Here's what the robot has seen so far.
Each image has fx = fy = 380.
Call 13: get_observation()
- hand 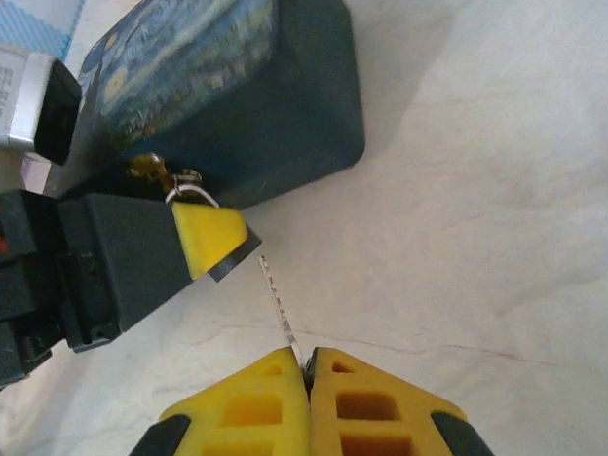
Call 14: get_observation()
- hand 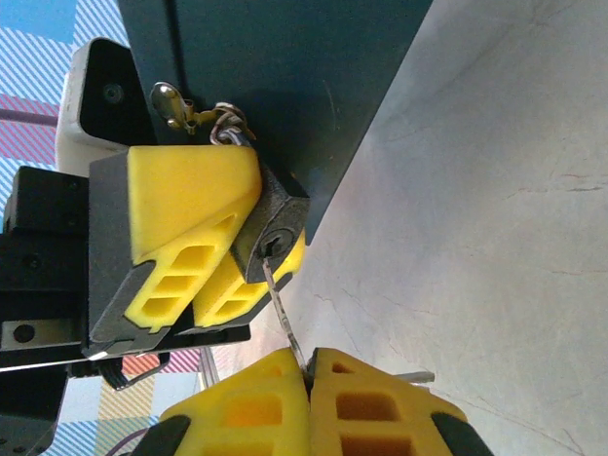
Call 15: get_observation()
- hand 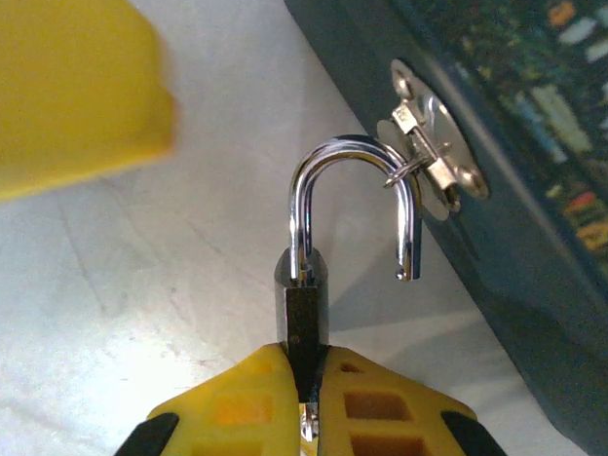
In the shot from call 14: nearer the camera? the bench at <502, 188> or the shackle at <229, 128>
the shackle
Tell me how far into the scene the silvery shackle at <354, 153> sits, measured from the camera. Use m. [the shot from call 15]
about 0.073m
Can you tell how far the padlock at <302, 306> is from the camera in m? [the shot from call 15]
about 0.082m
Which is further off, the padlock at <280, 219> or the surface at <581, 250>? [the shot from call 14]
the surface at <581, 250>
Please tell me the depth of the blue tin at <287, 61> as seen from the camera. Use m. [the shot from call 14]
about 0.092m
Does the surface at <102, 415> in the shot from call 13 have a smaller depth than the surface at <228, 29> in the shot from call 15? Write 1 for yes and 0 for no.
0
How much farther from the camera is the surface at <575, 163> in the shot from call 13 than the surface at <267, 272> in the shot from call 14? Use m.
0.038m
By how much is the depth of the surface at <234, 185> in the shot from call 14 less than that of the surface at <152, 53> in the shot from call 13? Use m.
0.088m
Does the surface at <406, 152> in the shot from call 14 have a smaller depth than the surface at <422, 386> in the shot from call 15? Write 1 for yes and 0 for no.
0
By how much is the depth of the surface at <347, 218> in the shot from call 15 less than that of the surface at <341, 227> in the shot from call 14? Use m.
0.148m
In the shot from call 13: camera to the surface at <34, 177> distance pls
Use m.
about 0.514m
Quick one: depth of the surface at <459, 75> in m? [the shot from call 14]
about 0.177m
